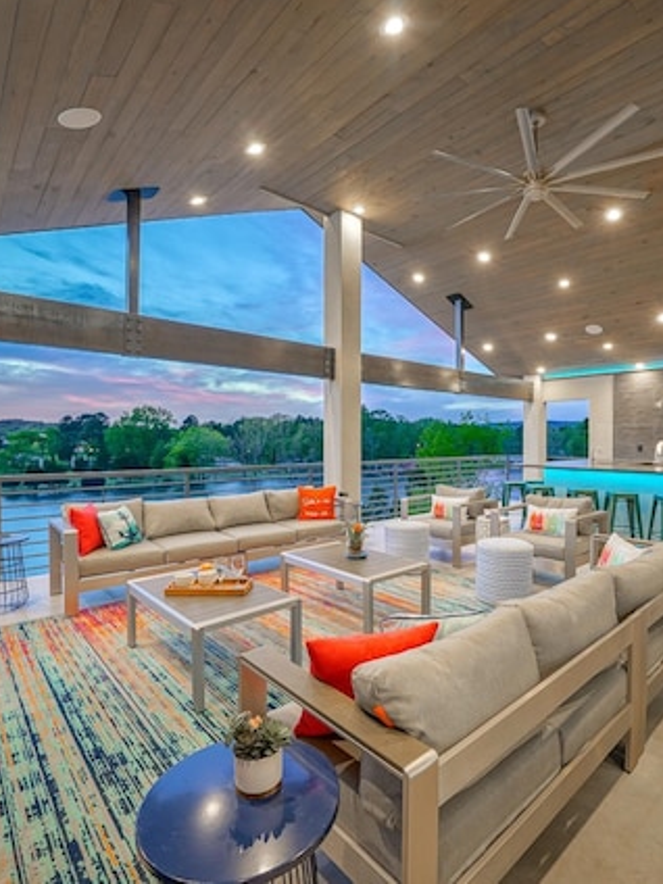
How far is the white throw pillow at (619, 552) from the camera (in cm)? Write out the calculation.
Endpoints: (599, 551), (643, 551)
Actual span ≈ 25.4 cm
Span in the image = 643 - 599 = 44 px
Focal length ≈ 540 px
Depth = focal length × actual span / span in the image = 540 × 25.4 / 44 = 311.7 cm
